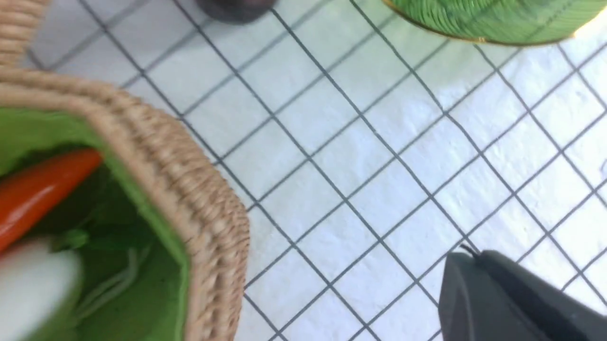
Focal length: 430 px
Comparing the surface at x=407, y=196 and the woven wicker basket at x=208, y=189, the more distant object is the surface at x=407, y=196.
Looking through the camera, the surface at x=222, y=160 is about 306 mm away.
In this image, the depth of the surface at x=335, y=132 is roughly 312 mm.
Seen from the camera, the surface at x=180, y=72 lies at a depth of 307 mm.
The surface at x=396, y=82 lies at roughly 317 mm from the camera.
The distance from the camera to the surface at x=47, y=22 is 302 mm.
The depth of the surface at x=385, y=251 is 312 mm.
